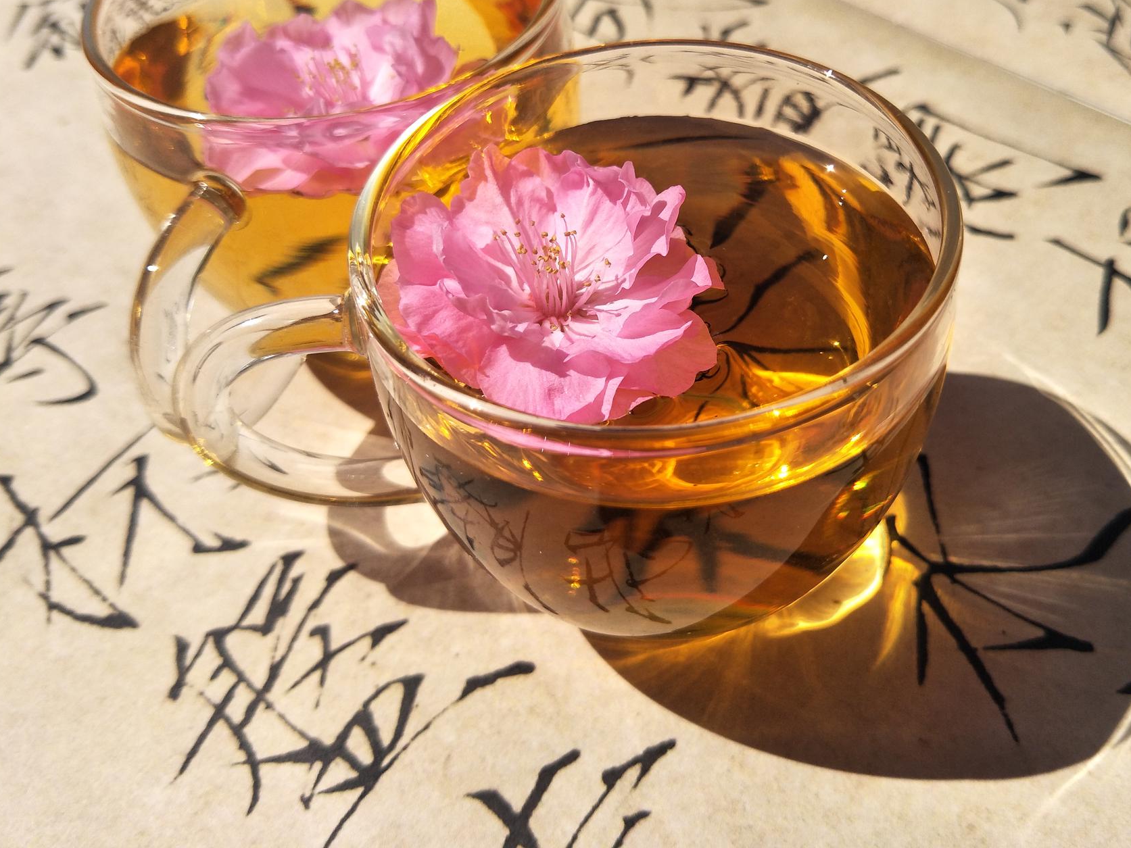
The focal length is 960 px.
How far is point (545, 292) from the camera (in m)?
0.117
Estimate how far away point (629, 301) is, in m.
0.117
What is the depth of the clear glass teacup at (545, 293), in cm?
14.8
